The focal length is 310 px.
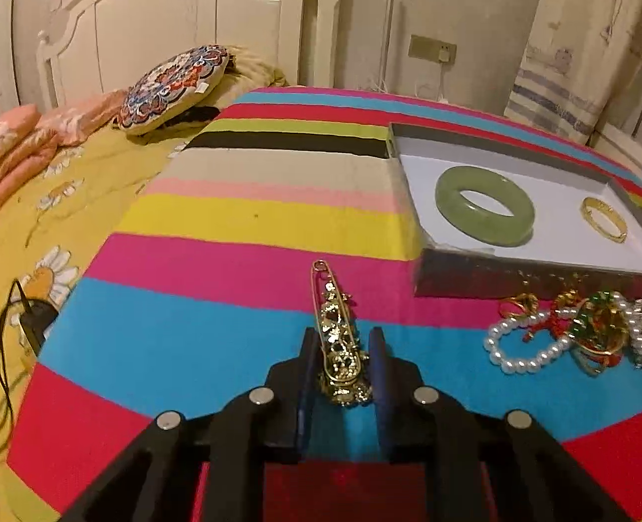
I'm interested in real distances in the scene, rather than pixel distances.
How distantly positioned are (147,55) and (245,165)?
1.213 meters

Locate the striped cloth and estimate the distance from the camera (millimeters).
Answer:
(226,323), 141 millimeters

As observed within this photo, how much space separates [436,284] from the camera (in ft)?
0.479

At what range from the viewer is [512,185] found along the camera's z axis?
205 millimetres

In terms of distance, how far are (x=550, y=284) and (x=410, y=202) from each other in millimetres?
95

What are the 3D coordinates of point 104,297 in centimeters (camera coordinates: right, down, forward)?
(-12.8, 2.1, 14.8)

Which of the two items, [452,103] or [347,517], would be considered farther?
[452,103]

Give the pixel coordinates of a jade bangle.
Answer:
(485, 206)

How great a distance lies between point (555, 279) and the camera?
136 mm

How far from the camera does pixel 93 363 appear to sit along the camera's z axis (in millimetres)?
118

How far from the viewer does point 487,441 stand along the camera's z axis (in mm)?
59

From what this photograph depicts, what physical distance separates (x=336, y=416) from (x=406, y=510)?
0.048 metres

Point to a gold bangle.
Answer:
[603, 219]

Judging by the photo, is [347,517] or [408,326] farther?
[408,326]

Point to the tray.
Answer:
[545,278]

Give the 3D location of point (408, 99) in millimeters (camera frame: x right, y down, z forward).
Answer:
(139, -265, 439)

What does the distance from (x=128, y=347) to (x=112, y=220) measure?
0.433 meters

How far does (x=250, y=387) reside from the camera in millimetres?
118

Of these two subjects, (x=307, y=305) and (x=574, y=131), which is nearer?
(x=307, y=305)

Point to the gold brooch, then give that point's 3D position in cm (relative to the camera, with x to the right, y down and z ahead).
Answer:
[338,349], at (0.7, 3.7, 12.6)

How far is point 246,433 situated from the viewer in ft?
0.211

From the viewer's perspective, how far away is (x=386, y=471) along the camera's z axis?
0.305 ft
